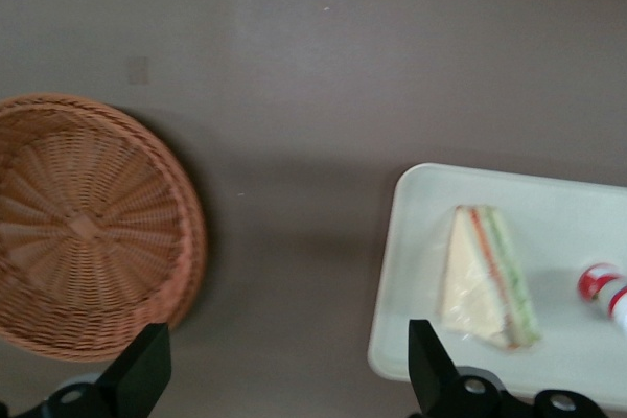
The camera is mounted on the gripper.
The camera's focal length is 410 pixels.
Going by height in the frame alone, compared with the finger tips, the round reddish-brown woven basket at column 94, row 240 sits higher.
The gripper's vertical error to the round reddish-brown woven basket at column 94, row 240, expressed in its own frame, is 0.07 m down.
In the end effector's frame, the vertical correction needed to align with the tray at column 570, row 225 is 0.05 m down.
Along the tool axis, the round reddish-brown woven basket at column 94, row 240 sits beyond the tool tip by 0.30 m.
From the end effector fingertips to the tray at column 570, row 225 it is 0.42 m.
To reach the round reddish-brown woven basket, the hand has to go left.
